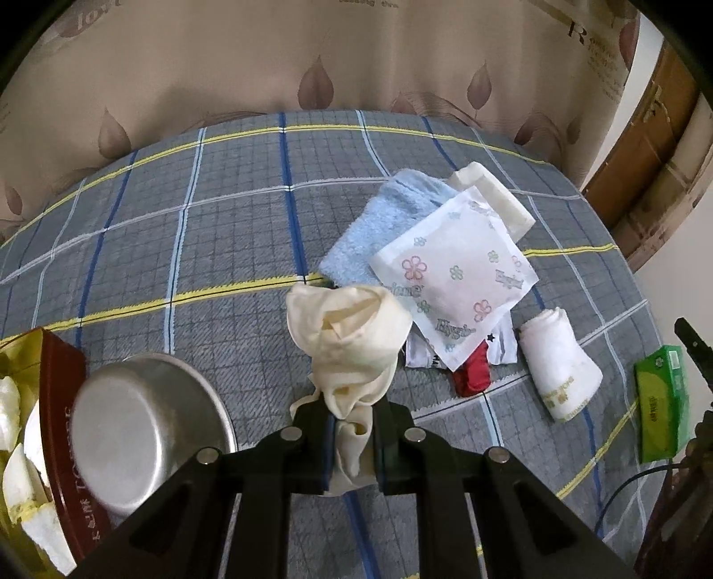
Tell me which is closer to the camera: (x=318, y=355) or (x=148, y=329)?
(x=318, y=355)

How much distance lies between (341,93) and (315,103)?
38 mm

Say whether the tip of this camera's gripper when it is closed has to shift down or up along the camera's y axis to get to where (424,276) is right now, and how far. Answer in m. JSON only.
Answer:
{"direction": "up", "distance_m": 0.052}

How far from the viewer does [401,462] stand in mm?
68

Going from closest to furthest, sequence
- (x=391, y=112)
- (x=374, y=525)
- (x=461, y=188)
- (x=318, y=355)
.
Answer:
(x=318, y=355), (x=374, y=525), (x=461, y=188), (x=391, y=112)

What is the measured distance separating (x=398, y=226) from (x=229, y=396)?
0.15 m

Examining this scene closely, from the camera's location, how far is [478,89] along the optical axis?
0.30 meters

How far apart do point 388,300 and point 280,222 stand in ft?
0.53

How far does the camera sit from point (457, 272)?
0.15 meters

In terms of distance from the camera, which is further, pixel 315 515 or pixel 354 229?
pixel 354 229

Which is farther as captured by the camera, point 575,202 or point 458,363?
point 575,202

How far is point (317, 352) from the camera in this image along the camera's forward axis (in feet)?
0.30

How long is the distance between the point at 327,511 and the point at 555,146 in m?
0.72

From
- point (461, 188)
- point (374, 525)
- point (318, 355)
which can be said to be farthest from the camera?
point (461, 188)

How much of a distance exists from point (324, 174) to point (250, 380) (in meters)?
0.21

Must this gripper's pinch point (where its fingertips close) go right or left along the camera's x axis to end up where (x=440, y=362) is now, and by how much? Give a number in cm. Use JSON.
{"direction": "right", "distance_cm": 5.5}

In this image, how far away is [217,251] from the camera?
0.639 ft

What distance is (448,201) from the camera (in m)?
0.16

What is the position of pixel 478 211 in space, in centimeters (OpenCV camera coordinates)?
(8.4, -6.3, 15.9)

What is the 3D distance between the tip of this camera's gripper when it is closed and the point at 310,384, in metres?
0.04

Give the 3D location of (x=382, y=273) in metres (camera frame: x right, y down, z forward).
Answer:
(0.017, -0.019, 0.153)

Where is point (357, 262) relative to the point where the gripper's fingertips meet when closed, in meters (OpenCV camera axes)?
(0.004, -0.062, 0.032)

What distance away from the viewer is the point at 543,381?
0.517ft

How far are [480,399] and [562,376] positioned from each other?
6.7 centimetres

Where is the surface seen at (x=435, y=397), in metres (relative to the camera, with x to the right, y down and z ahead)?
(0.054, 0.058, 0.163)

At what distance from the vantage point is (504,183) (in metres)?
0.30

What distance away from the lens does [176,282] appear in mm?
178
